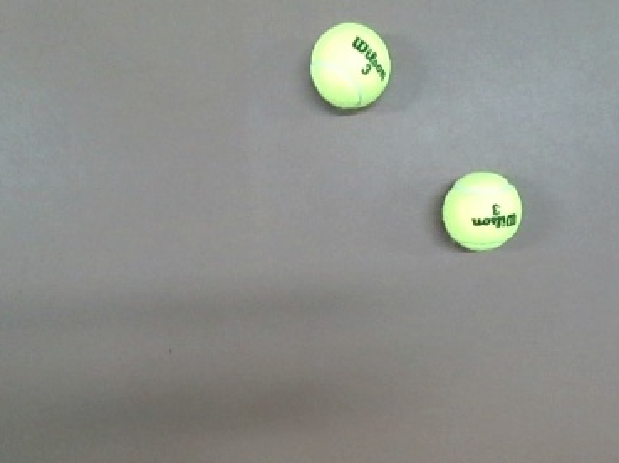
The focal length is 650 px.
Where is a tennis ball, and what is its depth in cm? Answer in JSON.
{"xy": [349, 57], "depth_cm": 52.5}
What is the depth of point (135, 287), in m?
0.63
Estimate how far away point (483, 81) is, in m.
0.58
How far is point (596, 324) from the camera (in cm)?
62.8
